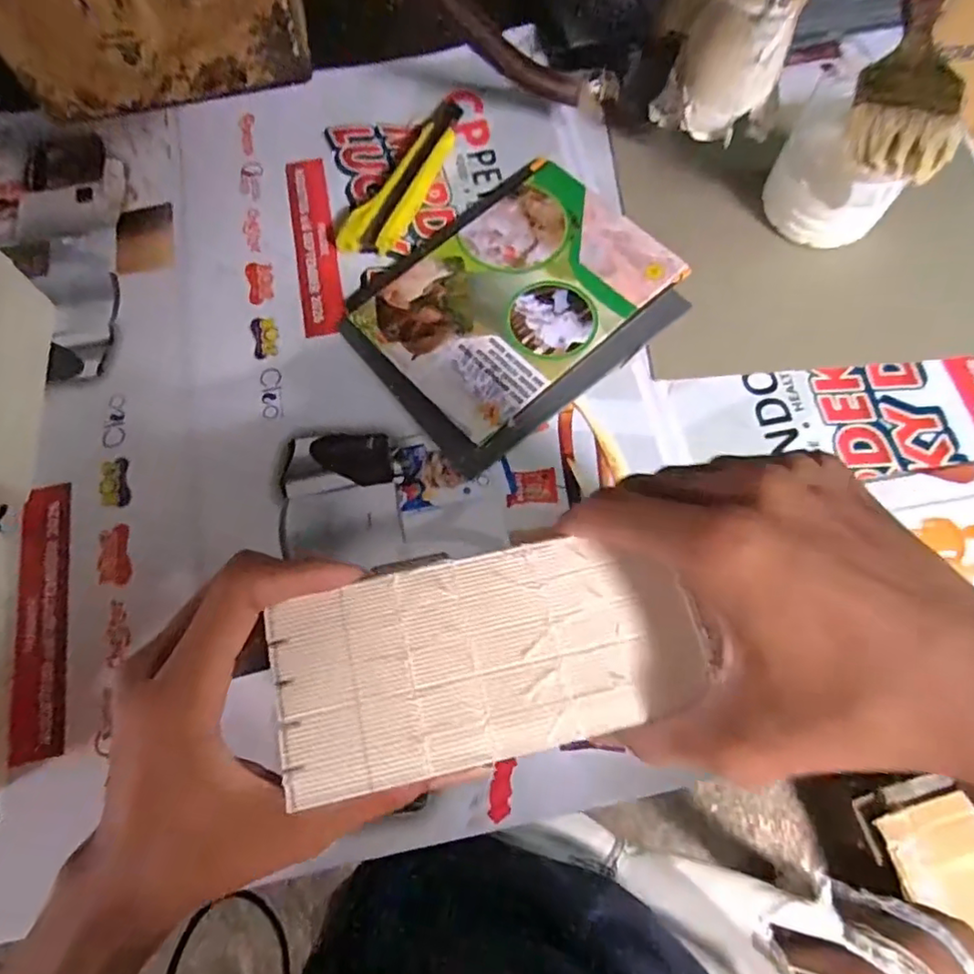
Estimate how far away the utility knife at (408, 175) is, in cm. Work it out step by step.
Edge pixels: (462, 110), (341, 252)
True span across the view ≈ 15.0 cm
Span in pixels = √((462 - 341)² + (252 - 110)²) = 187 px
Focal length ≈ 590 px
Depth = focal length × true span / span in pixels = 590 × 15.0 / 187 = 47.3 cm
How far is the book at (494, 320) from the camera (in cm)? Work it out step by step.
Edge pixels: (400, 405), (636, 224)
True span across the view ≈ 22.0 cm
Span in pixels = √((636 - 400)² + (405 - 224)²) = 297 px
Depth = focal length × true span / span in pixels = 590 × 22.0 / 297 = 43.7 cm
